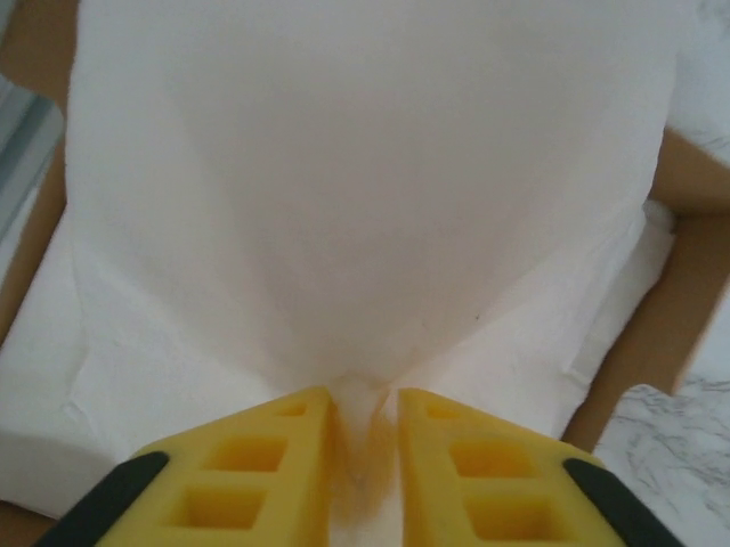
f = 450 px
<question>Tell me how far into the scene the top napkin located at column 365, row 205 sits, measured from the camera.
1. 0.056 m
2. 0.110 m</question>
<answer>2. 0.110 m</answer>
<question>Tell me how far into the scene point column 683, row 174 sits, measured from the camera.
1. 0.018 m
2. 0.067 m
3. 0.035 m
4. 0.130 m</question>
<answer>4. 0.130 m</answer>
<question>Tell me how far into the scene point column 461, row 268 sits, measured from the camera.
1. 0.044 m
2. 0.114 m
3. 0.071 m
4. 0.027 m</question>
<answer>2. 0.114 m</answer>
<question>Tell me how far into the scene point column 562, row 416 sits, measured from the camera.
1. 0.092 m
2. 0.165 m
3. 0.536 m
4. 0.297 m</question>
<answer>2. 0.165 m</answer>
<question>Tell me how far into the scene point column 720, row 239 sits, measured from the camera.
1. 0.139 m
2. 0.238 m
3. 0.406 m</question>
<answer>1. 0.139 m</answer>
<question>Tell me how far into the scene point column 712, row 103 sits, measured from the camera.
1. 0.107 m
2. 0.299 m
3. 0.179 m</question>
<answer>3. 0.179 m</answer>
